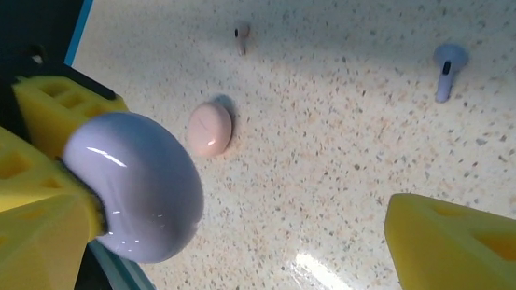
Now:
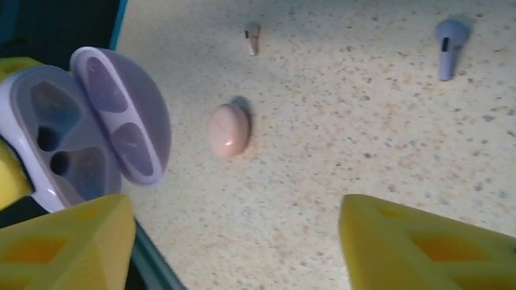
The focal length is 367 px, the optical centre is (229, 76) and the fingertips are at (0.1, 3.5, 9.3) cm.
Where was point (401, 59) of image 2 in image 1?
[397, 76]
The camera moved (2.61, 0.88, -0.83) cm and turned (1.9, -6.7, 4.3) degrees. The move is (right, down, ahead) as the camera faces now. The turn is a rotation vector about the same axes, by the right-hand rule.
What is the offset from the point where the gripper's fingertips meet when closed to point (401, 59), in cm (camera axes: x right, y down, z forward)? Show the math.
Match in image 1: (397, 76)
Lens distortion: small
With the camera's turn undone = (397, 76) rotated by (-1.9, 6.7, -4.3) degrees = (452, 73)
Parallax in x = 452 − 401 = 51 px
Pixels from centre = 452 − 229 = 223 px
Depth = (focal length × move right − pixels from centre × move ahead) ÷ parallax = (367 × 2.61 − 223 × (-0.83)) ÷ 51 = (957.87 − (-185.09)) ÷ 51 = 1142.96 ÷ 51 = 22.4 cm
Right of the camera = (x − centre x) × depth ÷ focal length = (401 − 229) × 22.4 ÷ 367 = 10.5 cm
Down from the camera = (y − centre y) × depth ÷ focal length = (59 − 76) × 22.4 ÷ 367 = -1.0 cm
Offset = (right, down, depth) − fingertips = (10.5, -1.0, 22.4) − (0.1, 3.5, 9.3) = (10.4, -4.5, 13.1) cm
Between the fingers? no
